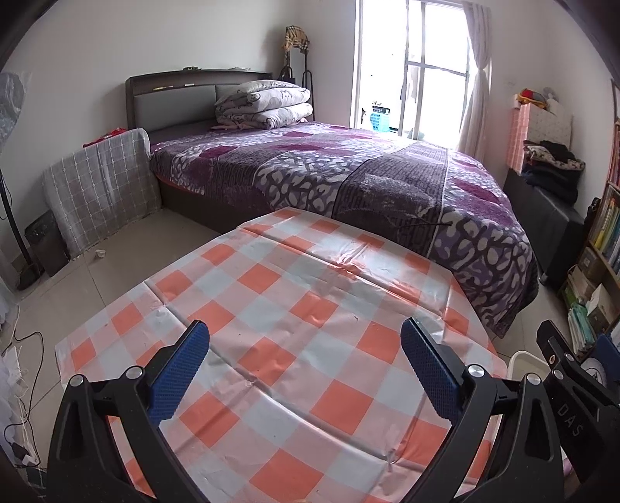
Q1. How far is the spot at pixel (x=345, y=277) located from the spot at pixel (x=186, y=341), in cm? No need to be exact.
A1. Around 34 cm.

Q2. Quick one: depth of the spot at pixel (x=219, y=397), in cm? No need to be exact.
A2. Its depth is about 24 cm.

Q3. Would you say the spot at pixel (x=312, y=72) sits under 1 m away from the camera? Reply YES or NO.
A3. NO

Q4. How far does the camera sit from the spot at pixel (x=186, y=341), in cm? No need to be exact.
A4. Estimated at 9 cm.

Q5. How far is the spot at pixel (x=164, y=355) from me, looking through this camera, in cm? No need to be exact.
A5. Depth: 8 cm.

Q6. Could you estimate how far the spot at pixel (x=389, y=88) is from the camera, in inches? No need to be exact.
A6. Maybe 81 in.

